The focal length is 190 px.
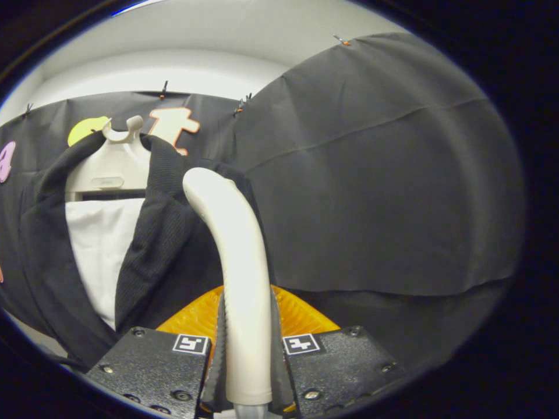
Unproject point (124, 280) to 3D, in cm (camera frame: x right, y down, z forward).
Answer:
(-15.7, 8.7, 13.0)

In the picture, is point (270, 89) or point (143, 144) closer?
point (143, 144)

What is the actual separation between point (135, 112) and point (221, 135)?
367 millimetres

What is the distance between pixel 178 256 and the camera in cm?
17.3

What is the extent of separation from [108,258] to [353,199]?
0.40m

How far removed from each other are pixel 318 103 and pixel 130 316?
1.854ft

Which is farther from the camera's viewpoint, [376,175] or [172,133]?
[172,133]

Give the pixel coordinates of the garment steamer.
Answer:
(237,250)

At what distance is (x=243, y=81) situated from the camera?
0.69 m

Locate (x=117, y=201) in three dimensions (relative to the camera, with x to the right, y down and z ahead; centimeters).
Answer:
(-17.8, -1.1, 15.0)

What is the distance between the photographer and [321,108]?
0.37 meters

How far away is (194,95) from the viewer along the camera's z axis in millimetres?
567

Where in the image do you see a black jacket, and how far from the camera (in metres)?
(164, 244), 0.159 metres

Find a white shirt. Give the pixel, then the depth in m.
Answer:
(103, 244), 0.131 m

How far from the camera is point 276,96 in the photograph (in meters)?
0.47

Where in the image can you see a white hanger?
(115, 166)

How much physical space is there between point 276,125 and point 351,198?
319 mm

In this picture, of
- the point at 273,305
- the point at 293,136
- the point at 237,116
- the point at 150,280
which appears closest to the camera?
the point at 273,305

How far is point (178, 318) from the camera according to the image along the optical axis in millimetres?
77

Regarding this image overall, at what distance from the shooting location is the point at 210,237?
198 millimetres

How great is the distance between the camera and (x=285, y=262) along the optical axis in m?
0.45

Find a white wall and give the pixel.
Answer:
[199,64]
